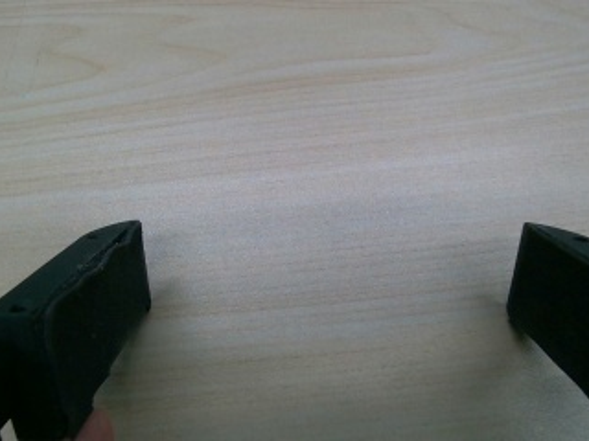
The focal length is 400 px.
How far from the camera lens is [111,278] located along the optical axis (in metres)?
0.073

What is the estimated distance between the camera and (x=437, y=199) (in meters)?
0.116

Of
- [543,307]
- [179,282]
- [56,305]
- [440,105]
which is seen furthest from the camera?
[440,105]

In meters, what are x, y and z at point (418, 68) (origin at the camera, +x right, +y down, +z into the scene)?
(0.043, -0.053, 0.139)

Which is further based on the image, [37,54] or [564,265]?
[37,54]

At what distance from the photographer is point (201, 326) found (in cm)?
10.0

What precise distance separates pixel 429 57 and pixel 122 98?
0.351ft

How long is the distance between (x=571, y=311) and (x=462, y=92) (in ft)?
0.281

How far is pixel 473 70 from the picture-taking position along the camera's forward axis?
138mm

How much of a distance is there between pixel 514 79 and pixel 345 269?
0.304 feet

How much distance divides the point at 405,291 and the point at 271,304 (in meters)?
0.035

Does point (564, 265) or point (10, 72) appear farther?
point (10, 72)

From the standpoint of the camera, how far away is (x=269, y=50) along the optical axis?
0.466 feet

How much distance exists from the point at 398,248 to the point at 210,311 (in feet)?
0.173

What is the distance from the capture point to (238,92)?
133mm

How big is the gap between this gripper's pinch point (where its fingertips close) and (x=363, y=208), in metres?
0.014

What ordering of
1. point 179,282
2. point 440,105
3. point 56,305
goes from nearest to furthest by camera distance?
point 56,305
point 179,282
point 440,105

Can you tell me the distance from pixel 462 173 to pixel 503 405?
64 mm

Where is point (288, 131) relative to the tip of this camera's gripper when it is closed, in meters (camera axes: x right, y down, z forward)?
(-0.012, -0.035, 0.014)

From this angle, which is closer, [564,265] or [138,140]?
[564,265]

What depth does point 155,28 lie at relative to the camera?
0.475 ft

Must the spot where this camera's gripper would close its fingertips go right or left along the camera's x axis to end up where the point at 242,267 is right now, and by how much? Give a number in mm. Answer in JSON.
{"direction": "left", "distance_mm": 24}

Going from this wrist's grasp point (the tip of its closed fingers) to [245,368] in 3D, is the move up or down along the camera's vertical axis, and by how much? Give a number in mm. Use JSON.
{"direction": "down", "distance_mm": 29}

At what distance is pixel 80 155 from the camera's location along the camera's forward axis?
12.2 centimetres

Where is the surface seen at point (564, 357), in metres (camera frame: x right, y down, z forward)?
(0.051, 0.026, 0.076)

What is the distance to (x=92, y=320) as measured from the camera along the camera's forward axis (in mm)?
68

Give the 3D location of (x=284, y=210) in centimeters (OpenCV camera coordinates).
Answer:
(-0.3, -0.3, 11.4)
